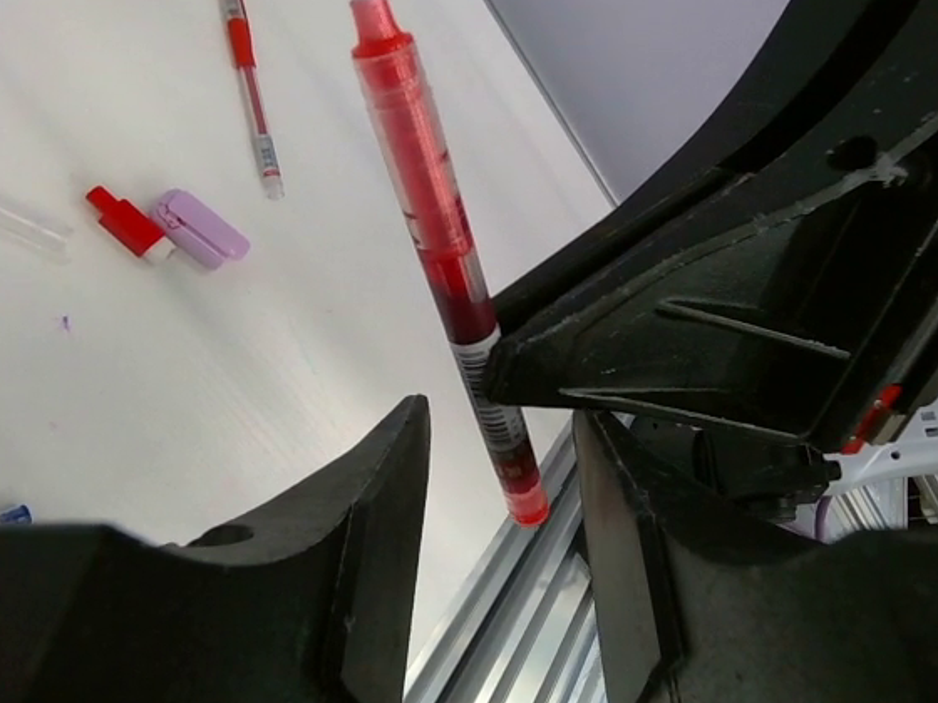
> Need depth of the red cap at 129,225 from the camera.
1. 16.1 cm 2. 29.4 cm
2. 29.4 cm
> The pale purple cap at 191,225 — how wide is it in reality?
2.2 cm.
